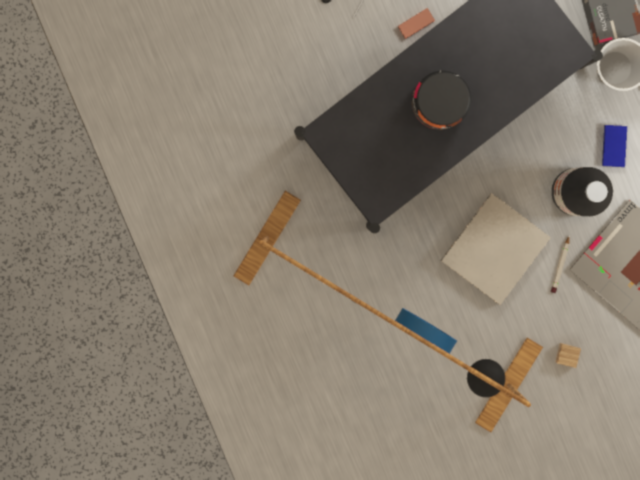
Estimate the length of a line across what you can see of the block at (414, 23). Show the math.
True size ≈ 5.5 cm
Endpoints: (401, 32), (431, 14)
Apparent size = √((431 − 401)² + (32 − 14)²) = 35 px
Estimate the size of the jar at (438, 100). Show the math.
True size ≈ 8.5 cm
Endpoints: (412, 100), (470, 100)
Apparent size = 470 − 412 = 58 px
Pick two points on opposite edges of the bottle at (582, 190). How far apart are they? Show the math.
True size ≈ 7.3 cm
Endpoints: (582, 167), (582, 215)
Apparent size = 215 − 167 = 48 px
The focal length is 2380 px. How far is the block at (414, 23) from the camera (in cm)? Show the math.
Distance = focal length × true size ÷ apparent size = 2380 × 5.5 ÷ 35 = 374.0 cm
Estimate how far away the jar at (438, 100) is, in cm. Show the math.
Distance = focal length × true size ÷ apparent size = 2380 × 8.5 ÷ 58 = 348.8 cm
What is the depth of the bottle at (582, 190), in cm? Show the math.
Distance = focal length × true size ÷ apparent size = 2380 × 7.3 ÷ 48 = 362.0 cm
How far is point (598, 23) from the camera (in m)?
3.709
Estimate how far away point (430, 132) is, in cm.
353.6
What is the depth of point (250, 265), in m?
3.781
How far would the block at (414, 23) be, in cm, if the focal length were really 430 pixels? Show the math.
Distance = focal length × true size ÷ apparent size = 430 × 5.5 ÷ 35 = 67.6 cm
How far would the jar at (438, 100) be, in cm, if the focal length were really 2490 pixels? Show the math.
Distance = focal length × true size ÷ apparent size = 2490 × 8.5 ÷ 58 = 364.9 cm
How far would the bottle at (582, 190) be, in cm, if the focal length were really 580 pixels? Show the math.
Distance = focal length × true size ÷ apparent size = 580 × 7.3 ÷ 48 = 88.2 cm
